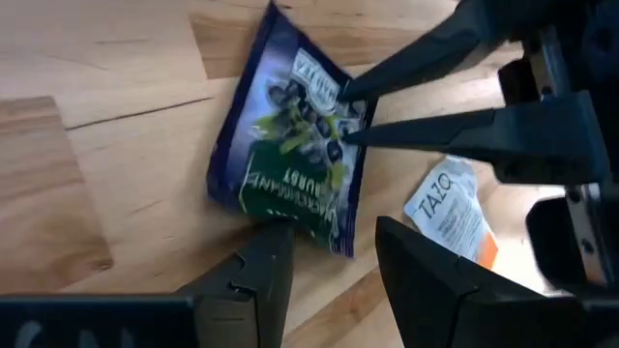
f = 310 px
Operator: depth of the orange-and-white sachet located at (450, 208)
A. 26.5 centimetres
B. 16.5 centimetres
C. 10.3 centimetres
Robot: B
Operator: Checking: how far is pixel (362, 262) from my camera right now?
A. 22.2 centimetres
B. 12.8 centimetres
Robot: B
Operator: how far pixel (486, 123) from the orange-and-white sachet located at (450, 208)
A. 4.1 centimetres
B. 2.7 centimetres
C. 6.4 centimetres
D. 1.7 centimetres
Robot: C
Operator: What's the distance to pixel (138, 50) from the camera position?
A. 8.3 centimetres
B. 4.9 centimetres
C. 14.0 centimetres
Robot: A
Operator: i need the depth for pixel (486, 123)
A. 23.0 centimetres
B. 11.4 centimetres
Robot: B
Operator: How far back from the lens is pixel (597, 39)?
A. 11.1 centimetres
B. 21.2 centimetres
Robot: A
